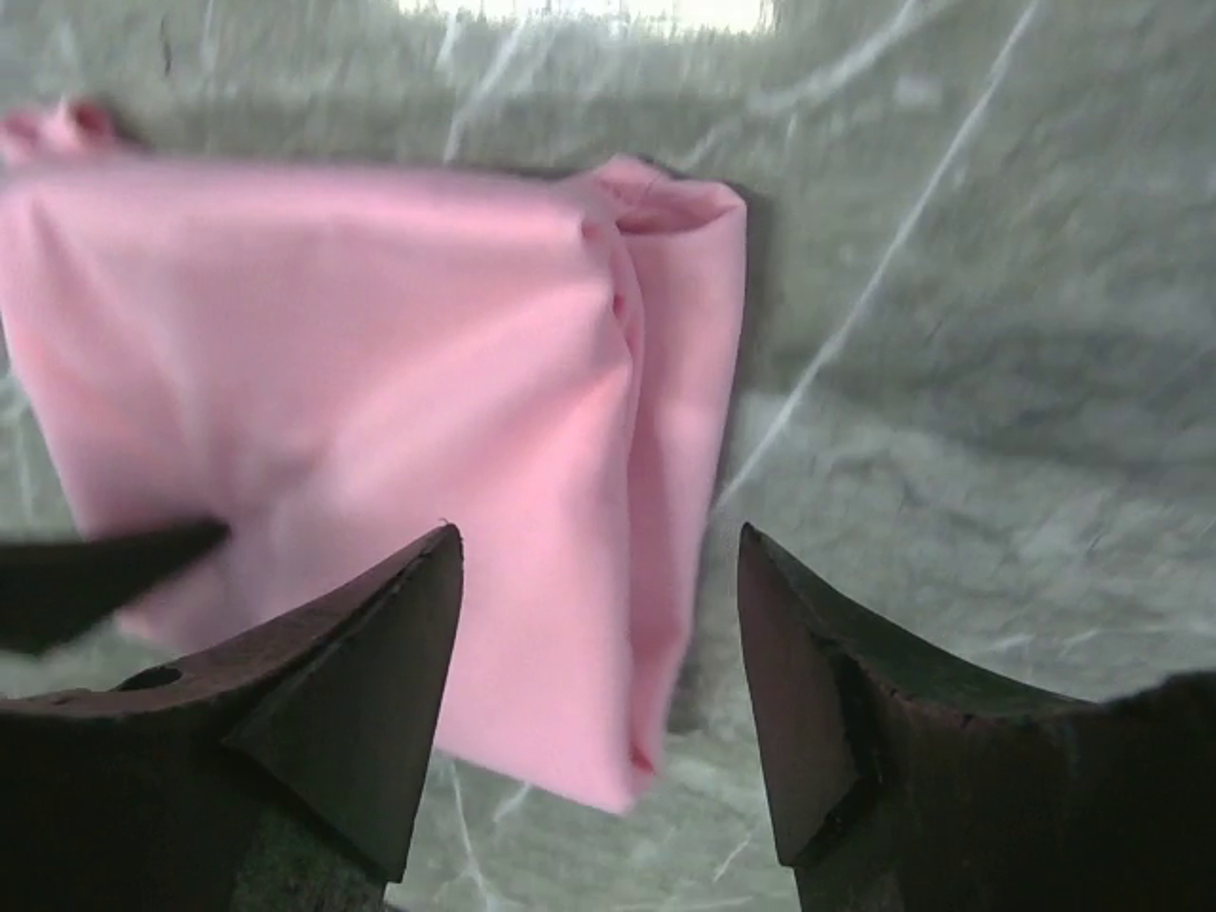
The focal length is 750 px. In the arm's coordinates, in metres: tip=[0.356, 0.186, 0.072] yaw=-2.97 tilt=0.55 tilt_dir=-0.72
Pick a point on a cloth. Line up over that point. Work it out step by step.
Cloth: at (335, 361)
Going straight down, the gripper lands at: (677, 439)
Offset right in the image ≈ -0.098 m
Offset up in the image ≈ 0.012 m
Image right, in the arm's axes = (cos(yaw), sin(yaw)) = (cos(-2.97), sin(-2.97)) = (-0.985, -0.171)
Image up, in the arm's axes = (-sin(yaw), cos(yaw)) = (0.171, -0.985)
Move = offset right * image right + offset up * image up = -0.098 * (-0.985, -0.171) + 0.012 * (0.171, -0.985) = (0.099, 0.005) m
Goal = tip + move = (0.356, 0.186) + (0.099, 0.005) = (0.455, 0.191) m
Distance to move = sqrt(0.099^2 + 0.005^2) = 0.099 m
Lined up to begin with (within 0.02 m)? 0.099 >= 0.02, so no
